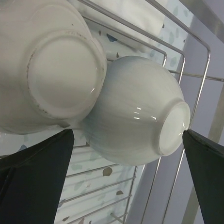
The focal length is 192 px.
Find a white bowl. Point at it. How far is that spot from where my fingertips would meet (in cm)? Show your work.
Where the fingertips would meet: pixel (127, 133), depth ≈ 14.9 cm
White bowl: pixel (134, 117), depth ≈ 15.4 cm
Ahead = object depth − fingertip depth = 15.4 − 14.9 = 0.5 cm
Right of the fingertips ≈ 0.6 cm
Down from the fingertips ≈ -1.2 cm
Distance = √(ahead² + right² + down²) = √(0.5² + 0.6² + (-1.2)²) = 1.4 cm
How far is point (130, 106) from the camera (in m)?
0.15
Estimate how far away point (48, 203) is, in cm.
10.6
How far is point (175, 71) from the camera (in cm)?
31.9
